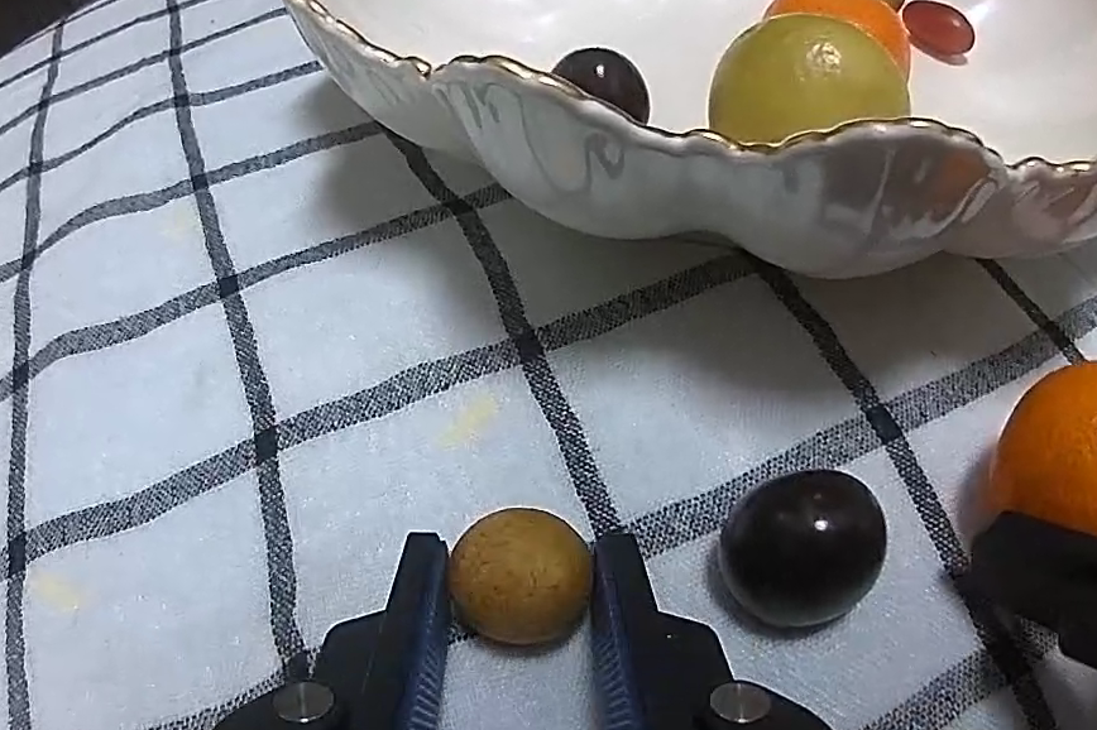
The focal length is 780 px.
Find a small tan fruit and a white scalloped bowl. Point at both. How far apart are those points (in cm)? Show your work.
Small tan fruit: pixel (520, 579), depth ≈ 11.3 cm
White scalloped bowl: pixel (858, 210), depth ≈ 11.5 cm
Difference across the image ≈ 7.9 cm
Depth difference = 11.5 - 11.3 = 0.2 cm
Total distance = √(difference across the image² + depth difference²) = √(7.9² + 0.2²) = 7.9 cm
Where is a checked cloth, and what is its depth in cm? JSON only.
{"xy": [125, 361], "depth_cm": 17.1}
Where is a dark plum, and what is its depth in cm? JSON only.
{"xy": [801, 551], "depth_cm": 11.1}
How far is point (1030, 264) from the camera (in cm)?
17.3
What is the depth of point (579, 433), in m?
0.153
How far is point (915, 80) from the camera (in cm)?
22.1
